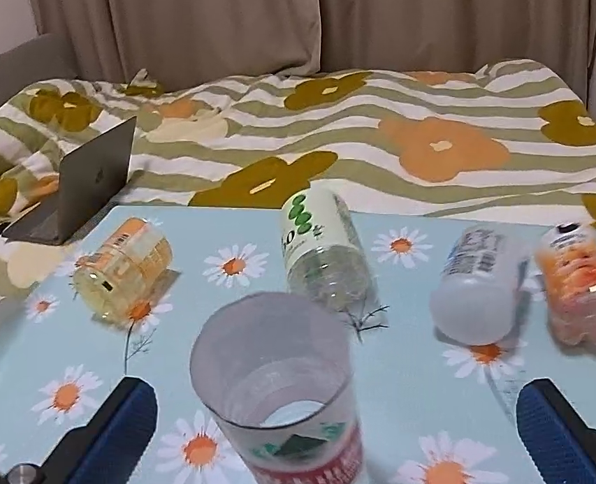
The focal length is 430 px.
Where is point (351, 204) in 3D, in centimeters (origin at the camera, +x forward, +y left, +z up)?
(73.9, -9.1, 6.6)

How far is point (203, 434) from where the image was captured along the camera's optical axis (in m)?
0.263

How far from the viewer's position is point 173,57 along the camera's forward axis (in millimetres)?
1634

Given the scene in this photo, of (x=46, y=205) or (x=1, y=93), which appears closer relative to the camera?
(x=46, y=205)

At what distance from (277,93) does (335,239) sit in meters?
1.127

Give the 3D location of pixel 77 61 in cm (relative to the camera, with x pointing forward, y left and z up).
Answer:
(164.0, 100.8, 82.1)

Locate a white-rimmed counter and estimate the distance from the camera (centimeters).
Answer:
(24, 379), 31.5 centimeters

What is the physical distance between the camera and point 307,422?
5.33 inches

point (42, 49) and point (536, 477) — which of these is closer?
point (536, 477)

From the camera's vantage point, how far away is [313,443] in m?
0.145

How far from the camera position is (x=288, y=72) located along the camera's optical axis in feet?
4.793

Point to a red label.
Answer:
[311, 480]

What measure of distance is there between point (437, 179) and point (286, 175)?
0.304 meters

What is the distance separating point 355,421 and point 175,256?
0.303 meters

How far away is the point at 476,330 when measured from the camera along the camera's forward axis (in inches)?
10.64

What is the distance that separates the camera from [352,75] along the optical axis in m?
1.290

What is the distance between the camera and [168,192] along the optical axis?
93.7 cm

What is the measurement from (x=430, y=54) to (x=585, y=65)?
0.584 m

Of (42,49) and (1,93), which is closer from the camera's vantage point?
(1,93)
